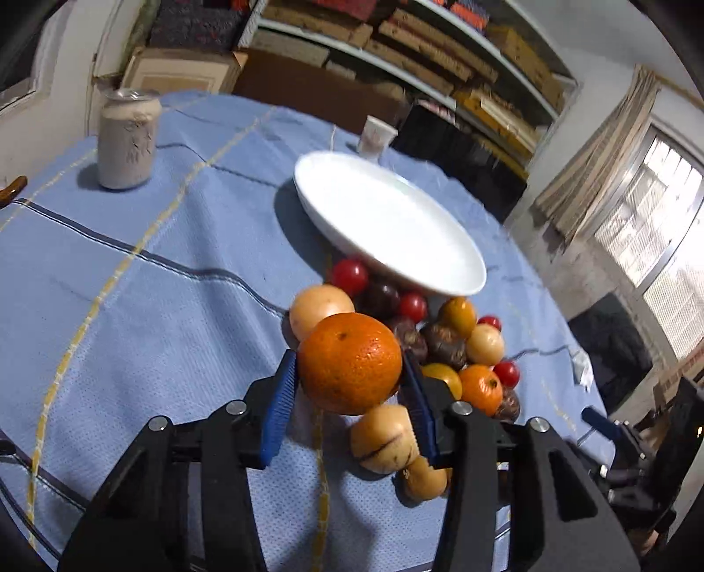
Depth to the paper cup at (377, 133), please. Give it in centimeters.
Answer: 48.5 cm
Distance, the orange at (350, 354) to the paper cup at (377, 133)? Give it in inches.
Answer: 20.3 in
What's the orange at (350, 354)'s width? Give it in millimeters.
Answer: 44 mm
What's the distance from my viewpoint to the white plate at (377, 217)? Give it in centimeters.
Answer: 32.4 cm
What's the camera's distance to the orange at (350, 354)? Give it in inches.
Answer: 4.2 in
